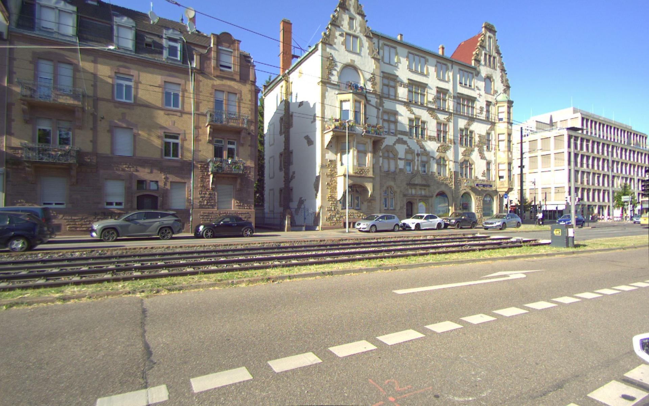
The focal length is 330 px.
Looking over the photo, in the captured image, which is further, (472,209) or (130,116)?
(472,209)

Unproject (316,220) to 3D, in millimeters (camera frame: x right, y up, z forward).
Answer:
(-926, -1249, 29647)

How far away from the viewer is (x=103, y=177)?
21625mm

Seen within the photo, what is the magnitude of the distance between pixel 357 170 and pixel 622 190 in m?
75.1

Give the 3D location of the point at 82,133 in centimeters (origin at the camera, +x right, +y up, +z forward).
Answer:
(-1528, 433, 2085)

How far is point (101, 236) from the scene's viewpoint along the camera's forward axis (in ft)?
57.4

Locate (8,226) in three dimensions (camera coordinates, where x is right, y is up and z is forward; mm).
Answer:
(-11386, -738, 11899)

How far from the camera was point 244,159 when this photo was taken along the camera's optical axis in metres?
25.9

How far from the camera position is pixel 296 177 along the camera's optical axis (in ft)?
109

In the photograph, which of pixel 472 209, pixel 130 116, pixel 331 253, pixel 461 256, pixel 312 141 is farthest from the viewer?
pixel 472 209

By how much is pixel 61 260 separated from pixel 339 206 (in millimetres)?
22204

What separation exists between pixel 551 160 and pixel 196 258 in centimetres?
8712

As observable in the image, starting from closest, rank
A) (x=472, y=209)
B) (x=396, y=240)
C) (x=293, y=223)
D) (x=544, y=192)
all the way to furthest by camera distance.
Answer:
(x=396, y=240)
(x=293, y=223)
(x=472, y=209)
(x=544, y=192)

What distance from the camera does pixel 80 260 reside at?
955 centimetres

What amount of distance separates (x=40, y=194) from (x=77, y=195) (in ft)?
6.04

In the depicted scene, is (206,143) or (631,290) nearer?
(631,290)

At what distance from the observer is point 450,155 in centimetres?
3846

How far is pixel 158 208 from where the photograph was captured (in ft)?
62.7

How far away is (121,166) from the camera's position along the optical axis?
2200cm

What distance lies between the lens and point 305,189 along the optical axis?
3165cm

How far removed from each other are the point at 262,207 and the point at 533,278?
135ft

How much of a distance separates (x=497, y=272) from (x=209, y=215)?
829 inches

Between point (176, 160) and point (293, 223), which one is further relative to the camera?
point (293, 223)
